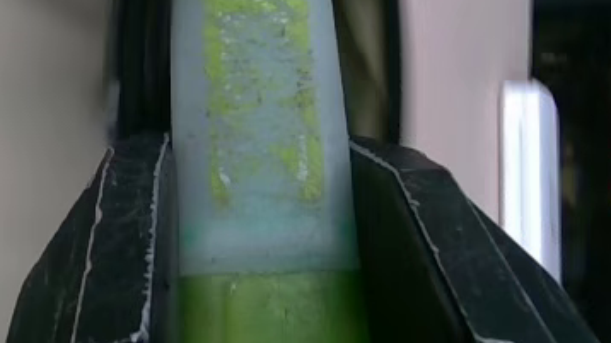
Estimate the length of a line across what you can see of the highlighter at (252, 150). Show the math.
Actual size: about 2.4 cm
Edge pixels: (174, 150), (349, 150)
Apparent size = 349 - 174 = 175 px
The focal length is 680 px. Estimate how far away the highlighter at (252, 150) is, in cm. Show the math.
Distance from the camera = focal length * actual size / apparent size = 680 * 2.4 / 175 = 9.3 cm
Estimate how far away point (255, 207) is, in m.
0.091
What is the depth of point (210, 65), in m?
0.099
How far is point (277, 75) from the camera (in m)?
0.099
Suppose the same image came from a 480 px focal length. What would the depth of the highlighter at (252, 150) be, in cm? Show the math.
Distance from the camera = focal length * actual size / apparent size = 480 * 2.4 / 175 = 6.6 cm
